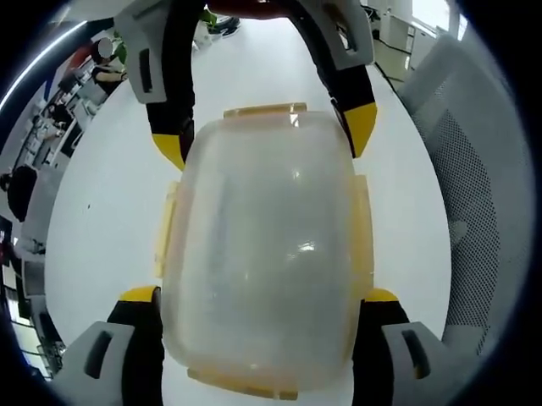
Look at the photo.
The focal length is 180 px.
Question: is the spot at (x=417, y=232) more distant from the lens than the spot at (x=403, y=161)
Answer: no

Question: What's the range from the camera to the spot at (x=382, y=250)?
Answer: 5.1 in

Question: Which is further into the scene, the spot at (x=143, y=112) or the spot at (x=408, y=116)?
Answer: the spot at (x=143, y=112)

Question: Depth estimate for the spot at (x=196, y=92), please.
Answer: 10.9 in

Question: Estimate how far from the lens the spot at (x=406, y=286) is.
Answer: 4.4 in

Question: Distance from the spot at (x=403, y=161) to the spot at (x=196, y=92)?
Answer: 14.0 in

